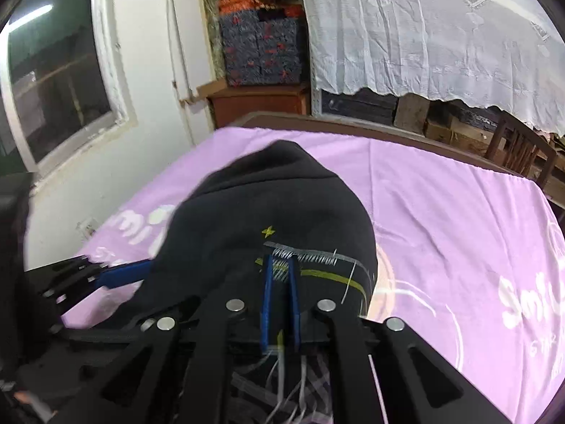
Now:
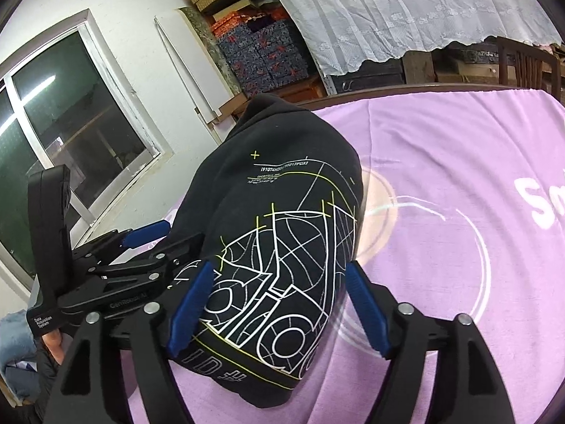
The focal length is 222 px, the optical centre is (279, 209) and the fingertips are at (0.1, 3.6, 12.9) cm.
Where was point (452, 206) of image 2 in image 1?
[443, 301]
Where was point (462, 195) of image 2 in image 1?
[453, 291]
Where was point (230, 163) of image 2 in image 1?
[234, 236]
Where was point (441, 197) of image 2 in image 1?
[435, 290]
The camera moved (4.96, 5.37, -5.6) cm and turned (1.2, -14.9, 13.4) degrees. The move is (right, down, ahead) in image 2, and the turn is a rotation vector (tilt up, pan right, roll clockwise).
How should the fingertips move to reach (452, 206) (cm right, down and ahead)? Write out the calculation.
In image 1: (443, 301)
Lens distortion: too large to triangulate
Depth ≈ 17.2 cm
Right of the camera ≈ 17.3 cm
Down from the camera ≈ -0.3 cm
From the fingertips = (right, down, depth) - fingertips = (17.3, -0.3, 17.2) - (0.1, 3.6, 12.9) = (17.2, -3.9, 4.3) cm
Would the fingertips close on that exact spot? no
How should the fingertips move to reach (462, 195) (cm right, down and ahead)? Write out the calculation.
In image 1: (453, 291)
Lens distortion: too large to triangulate
Depth ≈ 16.7 cm
Right of the camera ≈ 18.5 cm
Down from the camera ≈ -1.4 cm
From the fingertips = (right, down, depth) - fingertips = (18.5, -1.4, 16.7) - (0.1, 3.6, 12.9) = (18.4, -5.0, 3.8) cm
Would the fingertips close on that exact spot? no
